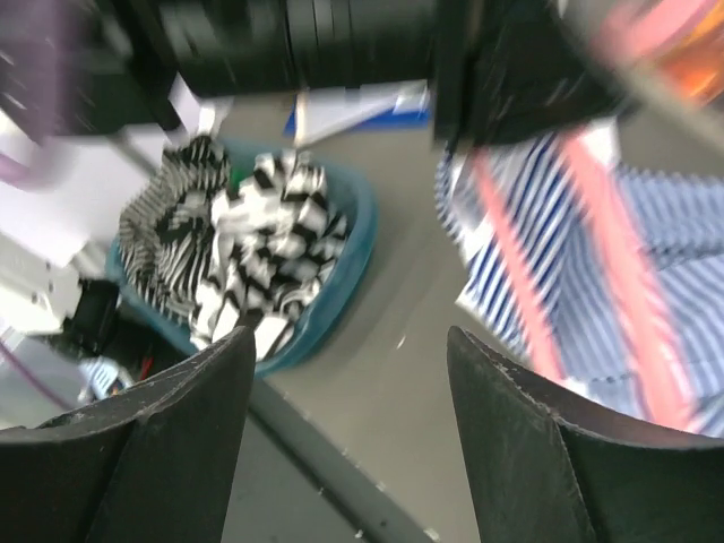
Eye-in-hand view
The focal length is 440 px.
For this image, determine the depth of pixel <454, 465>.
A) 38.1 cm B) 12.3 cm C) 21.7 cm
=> A
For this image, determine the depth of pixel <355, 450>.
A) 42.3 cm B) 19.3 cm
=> A
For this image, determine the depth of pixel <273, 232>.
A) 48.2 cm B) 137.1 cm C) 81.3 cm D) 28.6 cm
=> A
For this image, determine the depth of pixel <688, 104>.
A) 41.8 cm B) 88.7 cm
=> A
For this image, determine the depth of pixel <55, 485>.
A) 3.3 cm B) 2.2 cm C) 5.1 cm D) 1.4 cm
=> C
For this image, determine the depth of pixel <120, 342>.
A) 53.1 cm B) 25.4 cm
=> A
